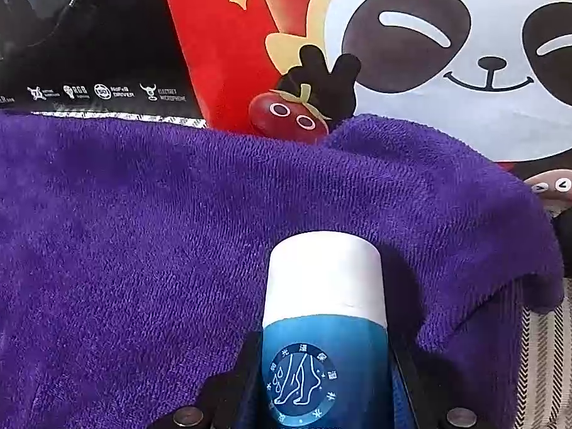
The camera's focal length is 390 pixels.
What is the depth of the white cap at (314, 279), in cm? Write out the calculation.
Physical size ≈ 3.2 cm
Opposite edges: (267, 279), (382, 280)
Size in pixels = √((382 - 267)² + (280 - 279)²) = 115 px
Distance from the camera = focal length · physical size / size in pixels = 390 · 3.2 / 115 = 10.9 cm
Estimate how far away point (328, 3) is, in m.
0.100
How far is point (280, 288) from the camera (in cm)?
10.5
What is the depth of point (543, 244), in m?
0.101
